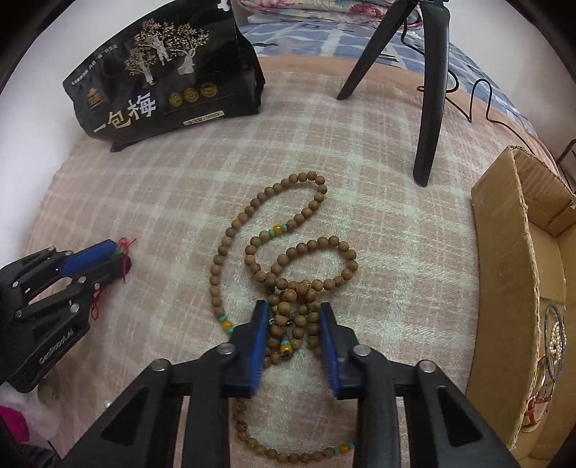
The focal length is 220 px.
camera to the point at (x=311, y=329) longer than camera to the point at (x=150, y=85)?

nope

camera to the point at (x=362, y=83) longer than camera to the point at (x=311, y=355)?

yep

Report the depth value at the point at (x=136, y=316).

12.5 centimetres

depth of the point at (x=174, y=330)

12.0 centimetres

